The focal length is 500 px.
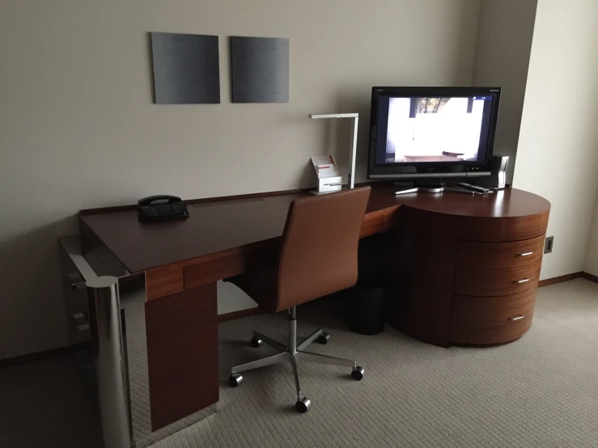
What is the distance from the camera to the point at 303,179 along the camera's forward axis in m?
2.83

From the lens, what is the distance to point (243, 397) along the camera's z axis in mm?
2178

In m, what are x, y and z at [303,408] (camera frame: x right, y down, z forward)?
(0.02, 0.77, 2.07)

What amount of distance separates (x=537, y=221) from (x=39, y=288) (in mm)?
2423

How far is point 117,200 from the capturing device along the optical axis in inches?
92.4

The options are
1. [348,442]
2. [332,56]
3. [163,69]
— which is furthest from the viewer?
[332,56]

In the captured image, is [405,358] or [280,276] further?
[405,358]

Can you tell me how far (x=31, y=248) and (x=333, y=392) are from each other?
150cm

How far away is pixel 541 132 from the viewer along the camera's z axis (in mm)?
3051

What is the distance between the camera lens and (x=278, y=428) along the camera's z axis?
1.99 m

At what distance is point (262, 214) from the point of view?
2355 millimetres

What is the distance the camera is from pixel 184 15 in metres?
2.29

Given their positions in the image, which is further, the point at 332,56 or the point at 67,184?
the point at 332,56

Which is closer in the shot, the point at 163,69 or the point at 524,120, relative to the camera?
the point at 163,69

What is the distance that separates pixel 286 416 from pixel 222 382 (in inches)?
14.5

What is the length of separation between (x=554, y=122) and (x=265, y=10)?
1.90 meters

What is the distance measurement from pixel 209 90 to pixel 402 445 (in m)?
1.80

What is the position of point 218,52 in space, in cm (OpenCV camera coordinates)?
(-39, -83, 240)

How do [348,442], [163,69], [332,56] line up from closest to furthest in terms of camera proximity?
[348,442] → [163,69] → [332,56]

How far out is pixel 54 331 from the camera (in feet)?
7.84

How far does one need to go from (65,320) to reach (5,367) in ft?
1.07

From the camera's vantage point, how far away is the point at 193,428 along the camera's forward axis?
1.98 m

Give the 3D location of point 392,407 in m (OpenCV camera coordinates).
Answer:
(0.40, 0.79, 2.13)
